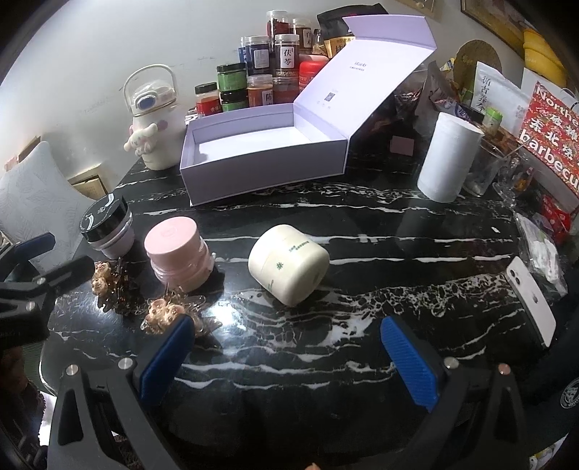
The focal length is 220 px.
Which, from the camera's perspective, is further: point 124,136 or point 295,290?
point 124,136

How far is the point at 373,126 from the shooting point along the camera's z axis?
362 millimetres

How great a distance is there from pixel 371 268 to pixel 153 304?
0.199m

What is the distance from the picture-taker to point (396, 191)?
0.291 m

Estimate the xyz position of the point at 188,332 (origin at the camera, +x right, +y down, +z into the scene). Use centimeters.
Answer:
(-5.0, 4.2, 9.9)

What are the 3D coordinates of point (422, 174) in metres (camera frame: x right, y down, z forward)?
(0.210, -0.117, 0.284)

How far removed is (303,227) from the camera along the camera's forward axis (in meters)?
0.246

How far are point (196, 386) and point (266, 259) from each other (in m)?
0.118

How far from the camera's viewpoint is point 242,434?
120mm

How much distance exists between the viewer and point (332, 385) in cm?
14.4

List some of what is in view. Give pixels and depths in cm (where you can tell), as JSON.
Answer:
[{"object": "white cartoon-dog bottle", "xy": [154, 119], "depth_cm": 26.1}, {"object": "white cylinder", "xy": [449, 159], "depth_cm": 22.7}, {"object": "white phone", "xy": [530, 302]}, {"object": "black-lidded jar", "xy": [107, 224], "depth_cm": 17.2}, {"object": "pink jar", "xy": [176, 250], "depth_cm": 15.8}]

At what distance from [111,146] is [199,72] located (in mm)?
466

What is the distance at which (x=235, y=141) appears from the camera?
0.393 meters

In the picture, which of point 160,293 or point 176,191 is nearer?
point 160,293

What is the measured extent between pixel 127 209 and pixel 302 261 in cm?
20.6

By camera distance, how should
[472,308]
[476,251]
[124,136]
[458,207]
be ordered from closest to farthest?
[472,308] < [476,251] < [458,207] < [124,136]

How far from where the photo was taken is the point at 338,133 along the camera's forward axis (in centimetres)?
28.3

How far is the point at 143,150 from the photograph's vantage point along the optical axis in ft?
0.922
